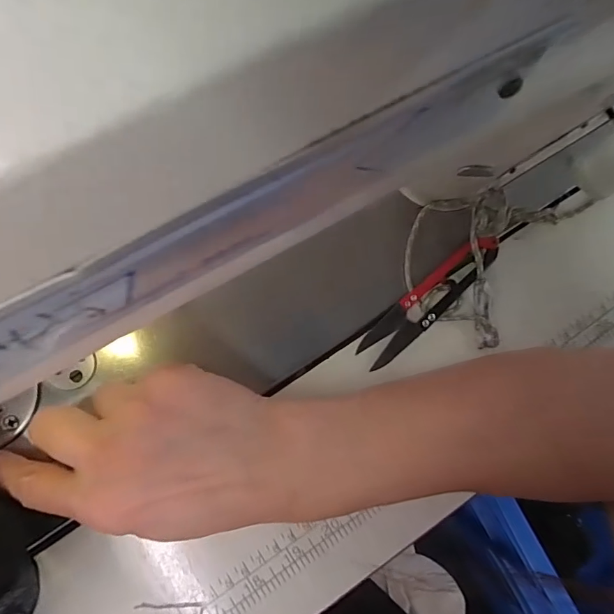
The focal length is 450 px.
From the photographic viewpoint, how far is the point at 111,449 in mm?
189

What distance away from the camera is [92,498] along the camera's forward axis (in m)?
0.190

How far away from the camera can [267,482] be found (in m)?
0.200

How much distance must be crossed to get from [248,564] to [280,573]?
1.9 cm

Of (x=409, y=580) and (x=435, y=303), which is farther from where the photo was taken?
(x=409, y=580)

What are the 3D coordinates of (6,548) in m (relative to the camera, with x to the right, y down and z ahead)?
(-0.131, 0.105, 0.194)

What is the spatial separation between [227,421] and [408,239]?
0.492ft

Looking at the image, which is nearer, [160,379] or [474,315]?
[160,379]

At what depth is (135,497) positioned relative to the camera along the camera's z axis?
0.189m

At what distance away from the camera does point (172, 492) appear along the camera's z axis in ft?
0.633

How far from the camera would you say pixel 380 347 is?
261 millimetres

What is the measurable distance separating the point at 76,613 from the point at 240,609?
8.5cm

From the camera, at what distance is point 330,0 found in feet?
0.401

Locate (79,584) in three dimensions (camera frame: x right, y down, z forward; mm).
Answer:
(-120, 147, 236)

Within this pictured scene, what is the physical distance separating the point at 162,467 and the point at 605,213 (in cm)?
30.8

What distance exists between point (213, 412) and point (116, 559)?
0.113 meters

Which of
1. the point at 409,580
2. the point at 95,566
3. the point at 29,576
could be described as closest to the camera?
the point at 29,576

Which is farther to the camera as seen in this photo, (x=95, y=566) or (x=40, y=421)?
(x=95, y=566)

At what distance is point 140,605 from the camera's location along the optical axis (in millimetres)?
238

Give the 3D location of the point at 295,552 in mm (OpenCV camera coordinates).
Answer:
(-6, 137, 250)

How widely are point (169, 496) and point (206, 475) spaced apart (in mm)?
17

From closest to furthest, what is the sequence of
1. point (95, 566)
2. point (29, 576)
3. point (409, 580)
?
point (29, 576)
point (95, 566)
point (409, 580)

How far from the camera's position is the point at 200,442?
0.645 ft
